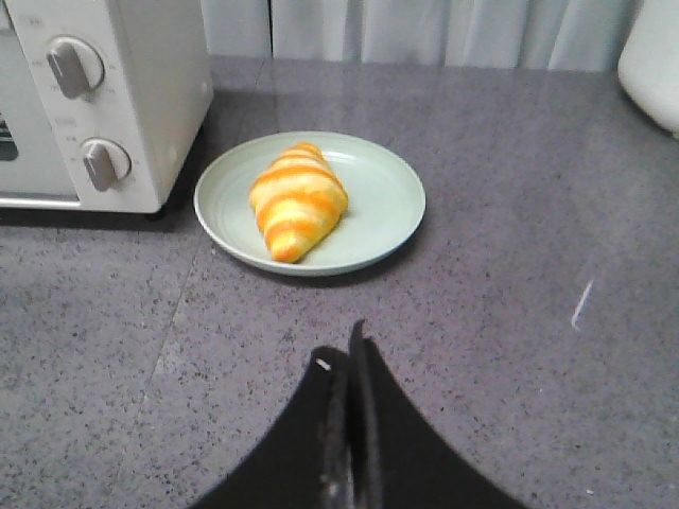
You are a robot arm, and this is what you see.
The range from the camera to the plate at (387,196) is 48cm.
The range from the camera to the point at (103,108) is 36cm.
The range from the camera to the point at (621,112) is 63cm.
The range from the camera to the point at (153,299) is 39cm.
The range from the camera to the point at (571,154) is 56cm.
